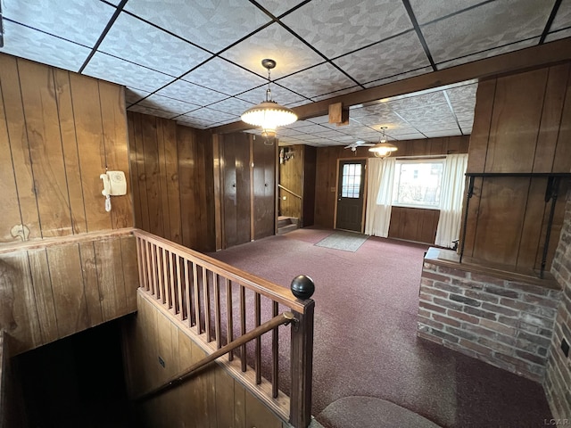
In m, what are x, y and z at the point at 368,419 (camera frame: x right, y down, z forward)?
(0.52, 1.27, 1.44)

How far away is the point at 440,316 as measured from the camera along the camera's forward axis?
208 cm

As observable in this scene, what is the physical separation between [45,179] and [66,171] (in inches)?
6.4

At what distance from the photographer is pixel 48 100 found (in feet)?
6.68

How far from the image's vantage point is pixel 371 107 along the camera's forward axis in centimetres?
303

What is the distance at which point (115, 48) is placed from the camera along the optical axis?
173 cm

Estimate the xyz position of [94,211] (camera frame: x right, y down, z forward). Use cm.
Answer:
(-192, -2, 234)

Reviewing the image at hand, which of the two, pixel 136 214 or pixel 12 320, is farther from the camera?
pixel 136 214

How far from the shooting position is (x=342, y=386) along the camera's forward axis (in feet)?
5.52

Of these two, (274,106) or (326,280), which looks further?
(326,280)

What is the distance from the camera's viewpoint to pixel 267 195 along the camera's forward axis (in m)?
5.60

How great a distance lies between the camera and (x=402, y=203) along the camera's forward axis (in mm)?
5656

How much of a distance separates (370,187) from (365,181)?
231 mm

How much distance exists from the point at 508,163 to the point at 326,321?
2.10 m

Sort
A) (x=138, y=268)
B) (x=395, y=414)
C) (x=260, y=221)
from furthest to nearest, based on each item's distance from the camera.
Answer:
1. (x=260, y=221)
2. (x=138, y=268)
3. (x=395, y=414)

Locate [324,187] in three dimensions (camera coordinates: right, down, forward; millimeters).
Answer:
(1159, -786, 6961)

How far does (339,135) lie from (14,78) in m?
4.48

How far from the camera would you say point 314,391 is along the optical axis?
1.64 metres

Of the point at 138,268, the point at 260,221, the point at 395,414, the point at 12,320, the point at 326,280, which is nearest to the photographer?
the point at 395,414

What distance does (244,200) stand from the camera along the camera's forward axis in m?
5.07

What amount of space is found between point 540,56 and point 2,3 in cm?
338

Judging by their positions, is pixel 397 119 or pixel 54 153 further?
pixel 397 119

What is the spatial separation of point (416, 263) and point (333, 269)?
1.57m
